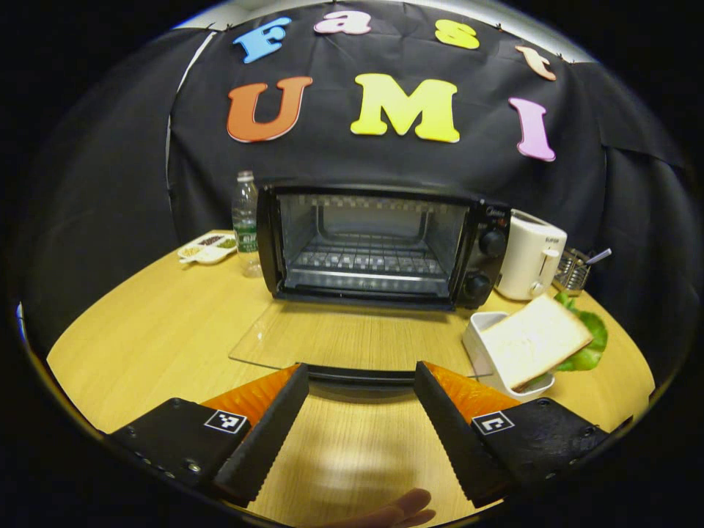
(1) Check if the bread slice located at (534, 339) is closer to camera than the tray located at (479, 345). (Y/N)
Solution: Y
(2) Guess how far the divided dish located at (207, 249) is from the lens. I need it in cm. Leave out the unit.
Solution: 48.6
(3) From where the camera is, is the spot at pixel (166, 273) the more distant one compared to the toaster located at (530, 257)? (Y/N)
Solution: Y
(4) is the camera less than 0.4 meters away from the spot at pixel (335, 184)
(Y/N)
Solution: Y
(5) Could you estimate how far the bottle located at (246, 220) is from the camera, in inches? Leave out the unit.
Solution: 14.6
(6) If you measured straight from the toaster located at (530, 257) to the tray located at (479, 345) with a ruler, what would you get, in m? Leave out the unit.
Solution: 0.206
